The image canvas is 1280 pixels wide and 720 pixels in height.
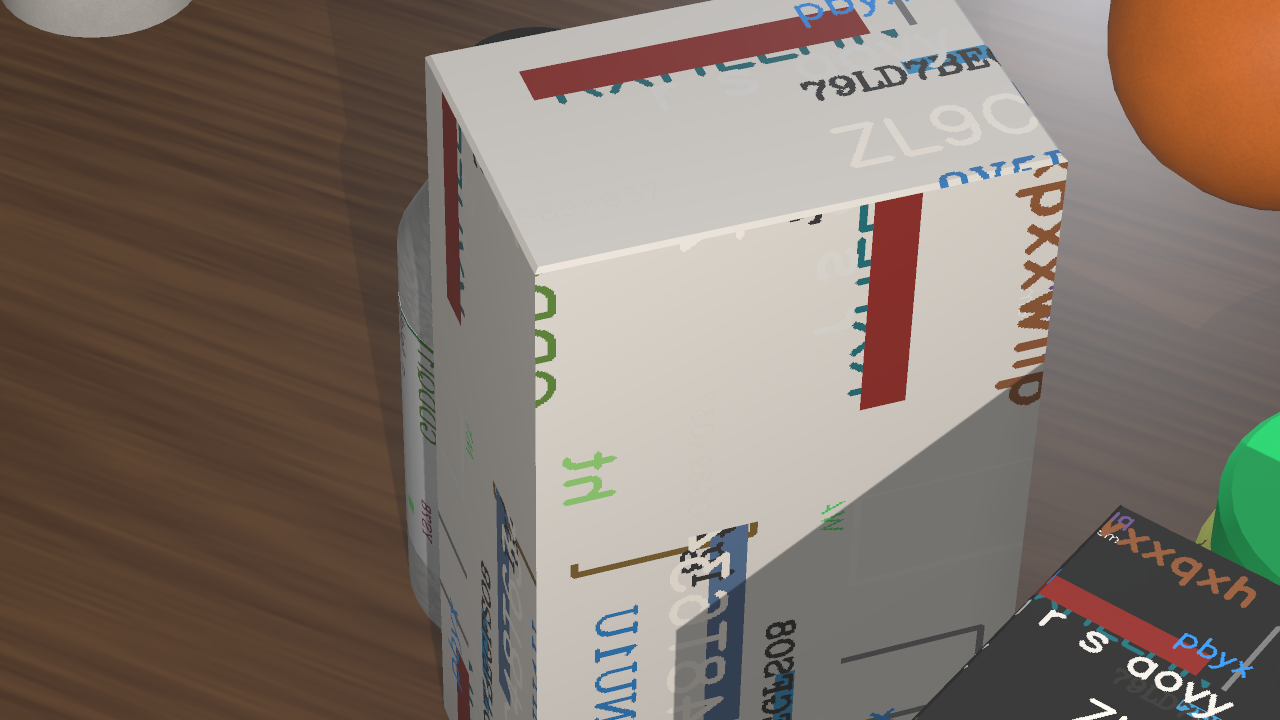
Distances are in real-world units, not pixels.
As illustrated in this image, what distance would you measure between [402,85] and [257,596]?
0.176 meters

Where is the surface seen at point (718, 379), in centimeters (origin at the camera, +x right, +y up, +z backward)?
(1.3, -0.3, -61.1)

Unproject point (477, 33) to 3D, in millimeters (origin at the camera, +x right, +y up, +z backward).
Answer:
(-40, 81, -903)

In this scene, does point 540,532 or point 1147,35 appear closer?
point 540,532

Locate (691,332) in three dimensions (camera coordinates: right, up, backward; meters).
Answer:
(0.008, 0.005, -0.602)

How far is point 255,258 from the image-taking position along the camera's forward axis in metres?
0.837

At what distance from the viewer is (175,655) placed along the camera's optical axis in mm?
743

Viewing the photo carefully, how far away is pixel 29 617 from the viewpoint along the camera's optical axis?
750 mm

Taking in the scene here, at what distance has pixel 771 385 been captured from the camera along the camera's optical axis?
0.616m

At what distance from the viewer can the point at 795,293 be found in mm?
604

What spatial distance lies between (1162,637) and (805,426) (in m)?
0.166

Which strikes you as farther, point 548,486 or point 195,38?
point 195,38

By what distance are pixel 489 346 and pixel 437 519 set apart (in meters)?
0.111

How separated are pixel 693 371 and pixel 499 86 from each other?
59 mm

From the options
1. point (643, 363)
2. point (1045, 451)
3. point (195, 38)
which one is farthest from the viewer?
point (195, 38)

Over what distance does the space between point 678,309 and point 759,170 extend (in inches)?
1.06

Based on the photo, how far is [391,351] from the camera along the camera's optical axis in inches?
32.02

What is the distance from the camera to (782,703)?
671 millimetres

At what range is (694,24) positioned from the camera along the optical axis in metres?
0.631

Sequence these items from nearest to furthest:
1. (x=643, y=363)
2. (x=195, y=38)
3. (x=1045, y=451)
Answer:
(x=643, y=363)
(x=1045, y=451)
(x=195, y=38)

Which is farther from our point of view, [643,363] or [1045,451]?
[1045,451]

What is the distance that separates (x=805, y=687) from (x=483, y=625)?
61 mm

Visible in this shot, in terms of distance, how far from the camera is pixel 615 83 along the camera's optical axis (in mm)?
619
